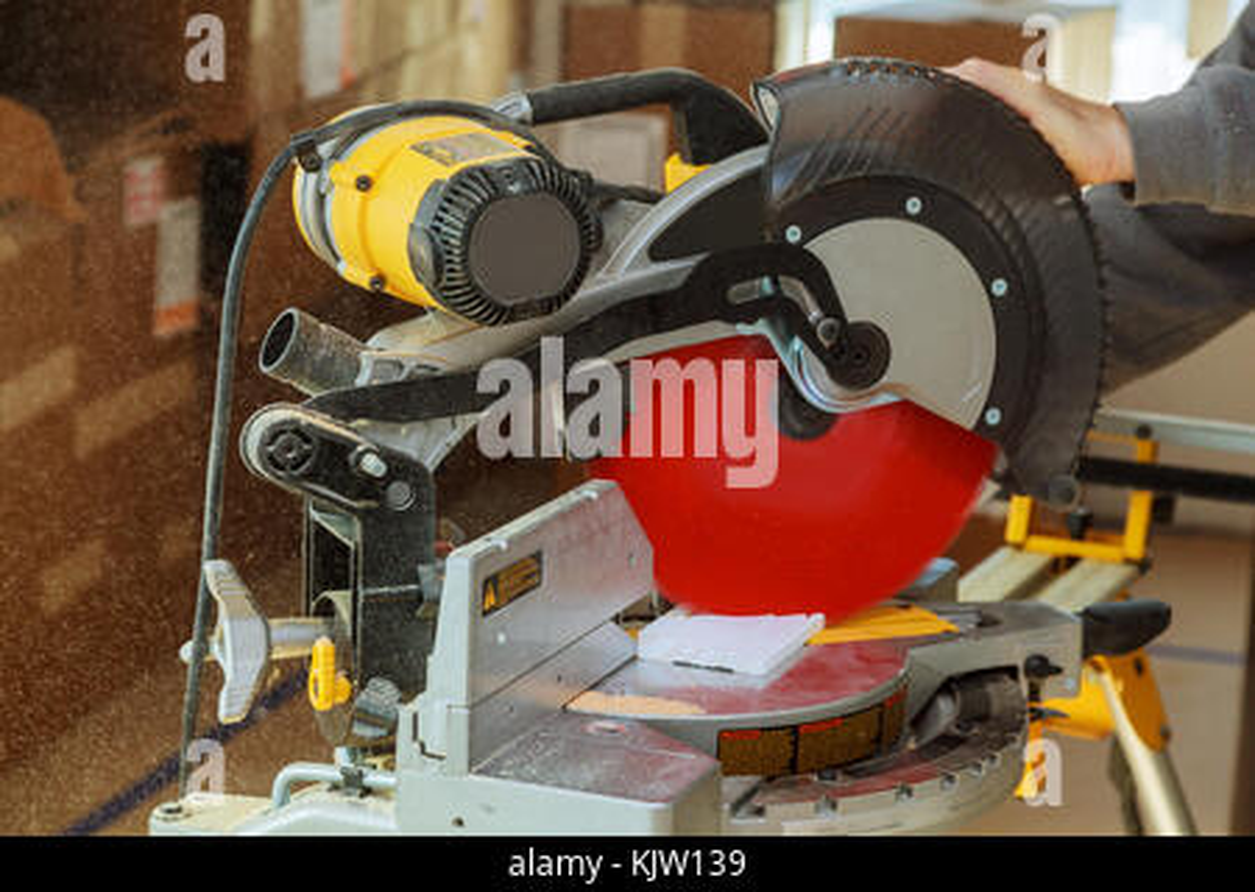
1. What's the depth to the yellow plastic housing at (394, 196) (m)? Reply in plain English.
Around 1.7 metres.
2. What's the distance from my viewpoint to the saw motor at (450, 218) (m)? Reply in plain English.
Looks like 1.7 metres.
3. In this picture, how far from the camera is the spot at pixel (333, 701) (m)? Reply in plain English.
Somewhere near 1.7 metres.
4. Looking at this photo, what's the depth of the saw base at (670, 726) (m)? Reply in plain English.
Around 1.8 metres.
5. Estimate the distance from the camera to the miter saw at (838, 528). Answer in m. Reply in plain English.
About 1.9 metres.
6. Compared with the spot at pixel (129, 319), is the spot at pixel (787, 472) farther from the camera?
No
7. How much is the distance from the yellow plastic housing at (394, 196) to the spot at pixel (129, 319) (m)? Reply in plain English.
About 0.7 metres apart.
